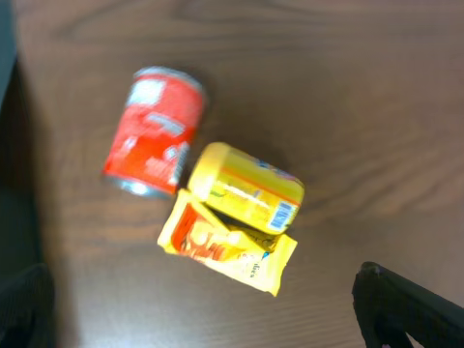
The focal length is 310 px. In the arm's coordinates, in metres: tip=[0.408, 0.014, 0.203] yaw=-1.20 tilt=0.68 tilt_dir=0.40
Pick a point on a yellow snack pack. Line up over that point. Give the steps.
Yellow snack pack: at (246, 256)
Where the gripper would land: (203, 265)
Error right in the picture ≈ 0.035 m
Error up in the picture ≈ 0.008 m
Picture right, in the arm's axes = (cos(yaw), sin(yaw)) = (cos(-1.20), sin(-1.20)) = (0.362, -0.932)
Picture up, in the arm's axes = (-sin(yaw), cos(yaw)) = (0.932, 0.362)
Move = error right × picture right + error up × picture up = 0.035 × (0.362, -0.932) + 0.008 × (0.932, 0.362) = (0.020, -0.030) m
Goal = tip + move = (0.408, 0.014) + (0.020, -0.030) = (0.428, -0.016) m
Distance to move = √(0.020² + (-0.030)²) = 0.036 m
Already lined up (within 0.02 m)? 0.036 ≥ 0.02, so no
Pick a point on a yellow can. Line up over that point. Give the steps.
Yellow can: at (244, 188)
Where the gripper would land: (203, 265)
Error right in the picture ≈ 0.033 m
Error up in the picture ≈ 0.063 m
Picture right, in the arm's axes = (cos(yaw), sin(yaw)) = (cos(-1.20), sin(-1.20)) = (0.362, -0.932)
Picture up, in the arm's axes = (-sin(yaw), cos(yaw)) = (0.932, 0.362)
Move = error right × picture right + error up × picture up = 0.033 × (0.362, -0.932) + 0.063 × (0.932, 0.362) = (0.071, -0.008) m
Goal = tip + move = (0.408, 0.014) + (0.071, -0.008) = (0.479, 0.006) m
Distance to move = √(0.071² + (-0.008)²) = 0.071 m
Already lined up (within 0.02 m)? 0.071 ≥ 0.02, so no
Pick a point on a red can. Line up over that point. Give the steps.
Red can: at (166, 101)
Where the gripper would land: (203, 265)
Error right in the picture ≈ -0.033 m
Error up in the picture ≈ 0.136 m
Picture right, in the arm's axes = (cos(yaw), sin(yaw)) = (cos(-1.20), sin(-1.20)) = (0.362, -0.932)
Picture up, in the arm's axes = (-sin(yaw), cos(yaw)) = (0.932, 0.362)
Move = error right × picture right + error up × picture up = -0.033 × (0.362, -0.932) + 0.136 × (0.932, 0.362) = (0.115, 0.080) m
Goal = tip + move = (0.408, 0.014) + (0.115, 0.080) = (0.523, 0.094) m
Distance to move = √(0.115² + 0.080²) = 0.140 m
Already lined up (within 0.02 m)? 0.140 ≥ 0.02, so no
